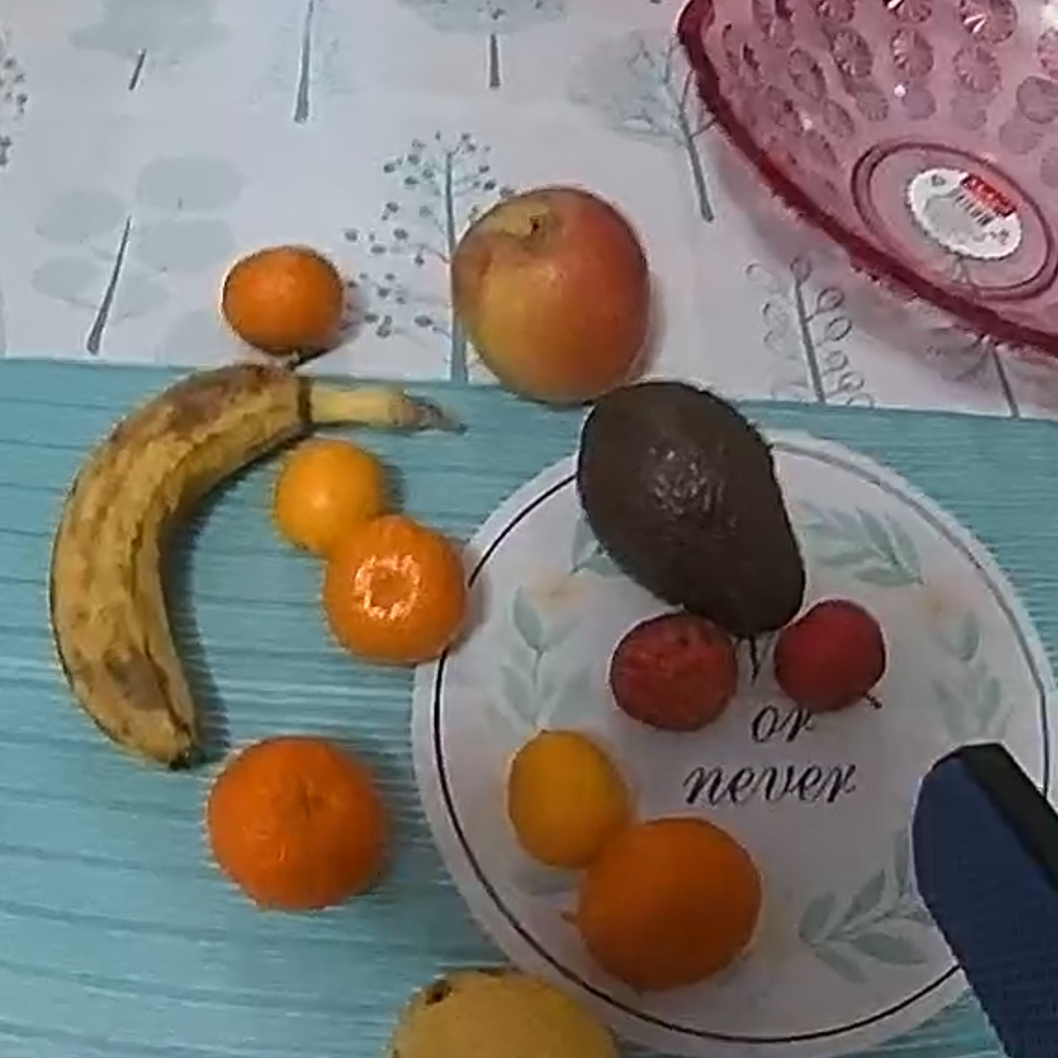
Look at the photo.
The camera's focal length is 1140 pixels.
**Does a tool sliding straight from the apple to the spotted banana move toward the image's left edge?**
yes

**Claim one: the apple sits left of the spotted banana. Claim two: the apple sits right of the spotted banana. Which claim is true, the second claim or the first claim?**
the second claim

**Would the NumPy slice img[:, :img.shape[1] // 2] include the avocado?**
no

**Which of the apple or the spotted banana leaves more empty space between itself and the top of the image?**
the spotted banana

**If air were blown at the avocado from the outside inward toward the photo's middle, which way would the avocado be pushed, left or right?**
left

